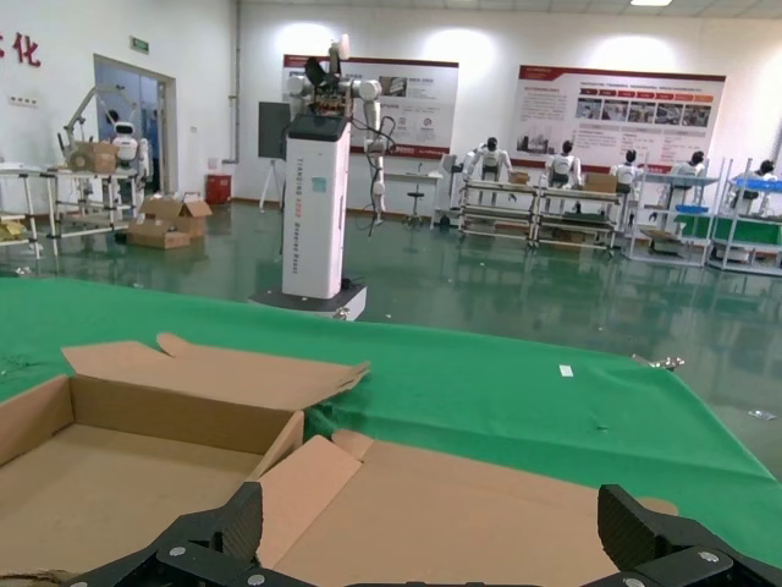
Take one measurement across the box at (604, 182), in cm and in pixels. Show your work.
Real size: about 34.9 cm
Edge pixels: (586, 181), (617, 184)
Size in the image = sqrt((617 - 586)^2 + (184 - 181)^2) = 31 px
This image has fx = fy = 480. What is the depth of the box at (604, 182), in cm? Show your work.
Depth = focal length * real size / size in the image = 480 * 34.9 / 31 = 540.4 cm
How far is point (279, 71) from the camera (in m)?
6.513
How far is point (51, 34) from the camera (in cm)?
460.5
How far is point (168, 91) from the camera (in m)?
6.002
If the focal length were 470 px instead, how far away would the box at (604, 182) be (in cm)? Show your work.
Depth = focal length * real size / size in the image = 470 * 34.9 / 31 = 529.1 cm
